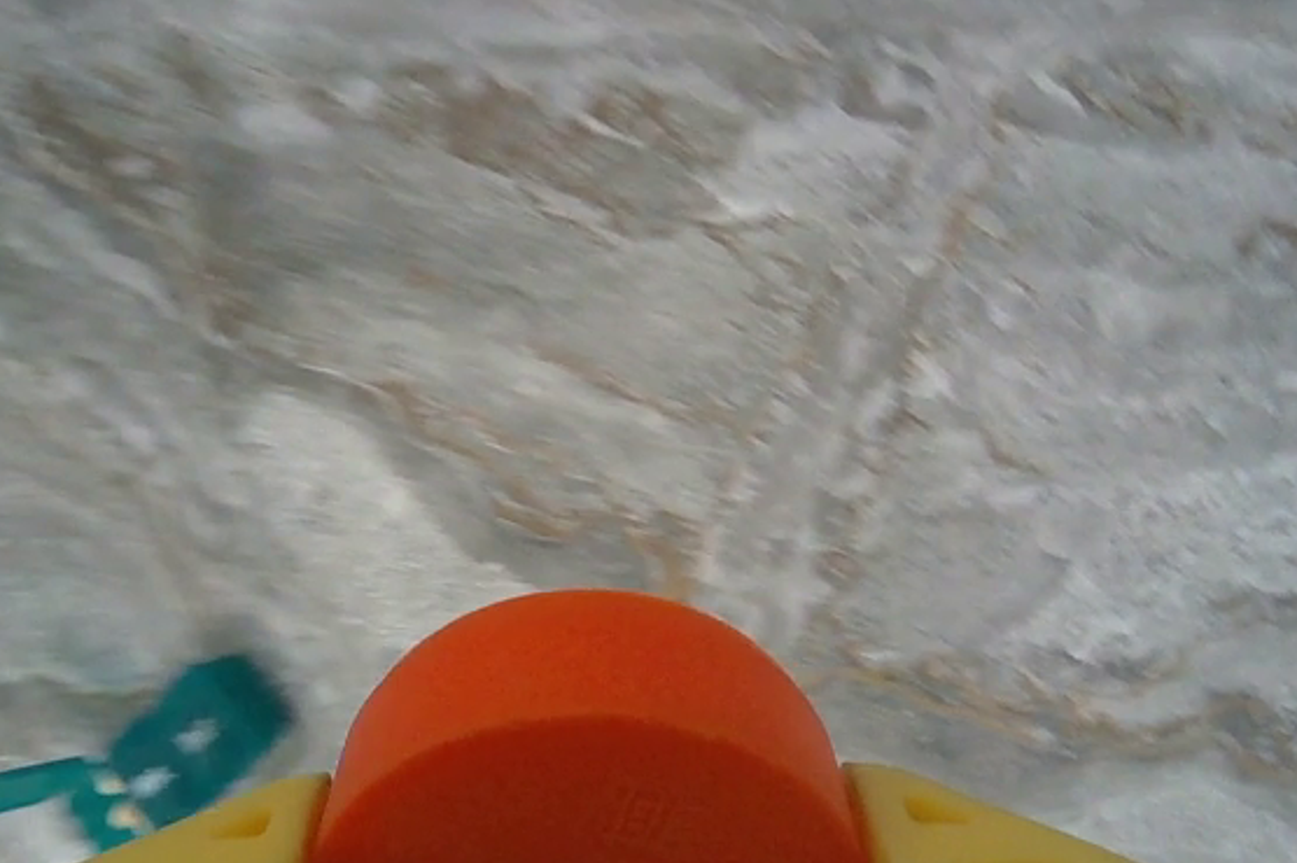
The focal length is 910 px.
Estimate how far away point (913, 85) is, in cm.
25.2
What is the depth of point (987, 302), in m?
0.249
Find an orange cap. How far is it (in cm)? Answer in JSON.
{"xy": [586, 836], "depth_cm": 7.7}
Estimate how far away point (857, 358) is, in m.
0.260
